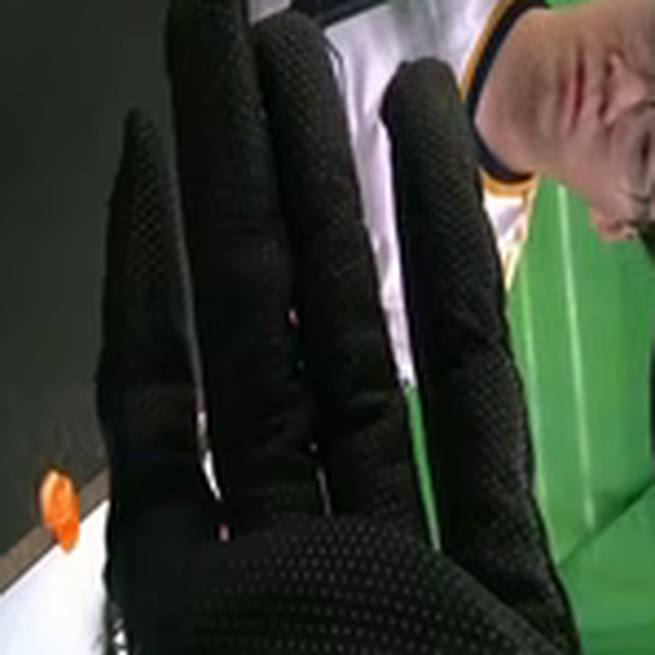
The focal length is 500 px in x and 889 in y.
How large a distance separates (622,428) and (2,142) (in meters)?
1.585

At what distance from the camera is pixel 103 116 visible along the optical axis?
0.857ft

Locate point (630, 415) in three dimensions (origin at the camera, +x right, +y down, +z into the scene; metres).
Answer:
(0.880, 0.143, 1.415)

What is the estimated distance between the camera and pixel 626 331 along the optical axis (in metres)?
1.408

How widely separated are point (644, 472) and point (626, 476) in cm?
4.9

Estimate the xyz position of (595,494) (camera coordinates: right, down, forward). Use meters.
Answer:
(0.788, 0.276, 1.439)

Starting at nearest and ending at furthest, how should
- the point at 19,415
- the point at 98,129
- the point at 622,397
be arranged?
the point at 19,415 < the point at 98,129 < the point at 622,397

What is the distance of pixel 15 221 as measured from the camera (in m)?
0.199

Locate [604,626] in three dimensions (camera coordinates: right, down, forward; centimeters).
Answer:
(83.8, 50.8, 148.3)

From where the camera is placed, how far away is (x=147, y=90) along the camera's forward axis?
1.000 ft

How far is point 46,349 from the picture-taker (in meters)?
0.210

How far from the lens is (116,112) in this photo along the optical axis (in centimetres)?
27.2

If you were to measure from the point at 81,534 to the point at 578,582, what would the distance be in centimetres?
157.4

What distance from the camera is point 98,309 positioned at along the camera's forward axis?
0.245 metres

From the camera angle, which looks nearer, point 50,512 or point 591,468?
point 50,512

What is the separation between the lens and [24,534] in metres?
0.192

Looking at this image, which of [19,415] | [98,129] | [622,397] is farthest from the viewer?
[622,397]

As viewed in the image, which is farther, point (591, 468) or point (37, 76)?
point (591, 468)

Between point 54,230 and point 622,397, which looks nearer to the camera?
point 54,230

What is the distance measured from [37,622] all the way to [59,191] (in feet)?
0.340

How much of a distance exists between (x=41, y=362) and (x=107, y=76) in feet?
0.339

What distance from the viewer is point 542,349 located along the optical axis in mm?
1442

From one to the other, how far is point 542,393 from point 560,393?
50mm
